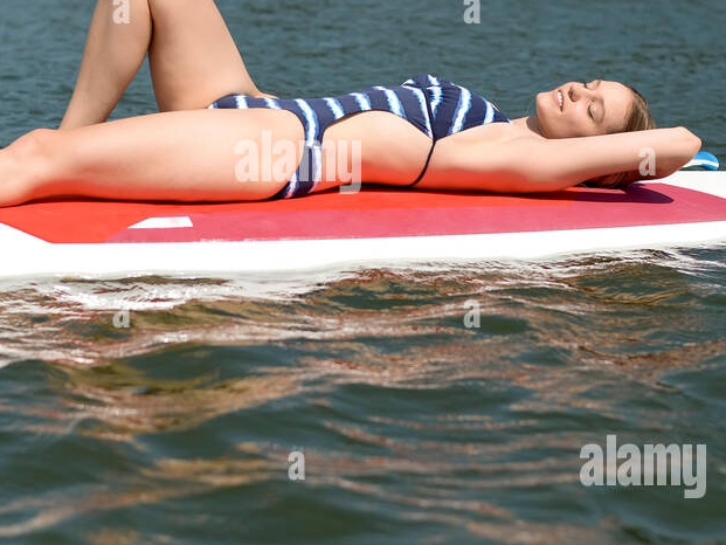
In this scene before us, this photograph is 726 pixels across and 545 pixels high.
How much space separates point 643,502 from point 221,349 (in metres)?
1.78

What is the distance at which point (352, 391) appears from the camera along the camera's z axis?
4.90 meters

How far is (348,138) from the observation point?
6309mm

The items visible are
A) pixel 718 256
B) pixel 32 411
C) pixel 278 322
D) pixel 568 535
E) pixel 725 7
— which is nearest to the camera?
pixel 568 535

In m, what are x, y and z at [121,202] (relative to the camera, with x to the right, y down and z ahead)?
(-1.09, -0.31, 6.27)

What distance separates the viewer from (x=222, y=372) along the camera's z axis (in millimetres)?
5023

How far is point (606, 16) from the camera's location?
19209 mm

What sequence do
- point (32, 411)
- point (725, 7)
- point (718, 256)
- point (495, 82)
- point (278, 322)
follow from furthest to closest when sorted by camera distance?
point (725, 7) → point (495, 82) → point (718, 256) → point (278, 322) → point (32, 411)

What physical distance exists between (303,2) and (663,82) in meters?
9.38

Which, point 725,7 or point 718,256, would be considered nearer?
point 718,256

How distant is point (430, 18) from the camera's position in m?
19.2

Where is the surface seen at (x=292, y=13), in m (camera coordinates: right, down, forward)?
(-1.00, -3.70, 19.81)

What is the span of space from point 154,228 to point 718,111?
6631 millimetres

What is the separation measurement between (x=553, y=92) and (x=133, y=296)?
2.12 meters

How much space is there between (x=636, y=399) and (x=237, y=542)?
1.72m

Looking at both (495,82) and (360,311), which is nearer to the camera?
(360,311)

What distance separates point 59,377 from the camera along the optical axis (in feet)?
16.2

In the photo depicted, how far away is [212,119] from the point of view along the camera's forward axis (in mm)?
6044

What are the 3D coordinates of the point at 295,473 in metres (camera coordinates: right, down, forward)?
(-0.21, 0.60, 4.23)

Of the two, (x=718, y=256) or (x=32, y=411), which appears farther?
(x=718, y=256)

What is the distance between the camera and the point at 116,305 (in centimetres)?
570

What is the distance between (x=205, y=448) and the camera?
14.4 ft

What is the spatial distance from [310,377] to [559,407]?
88 centimetres
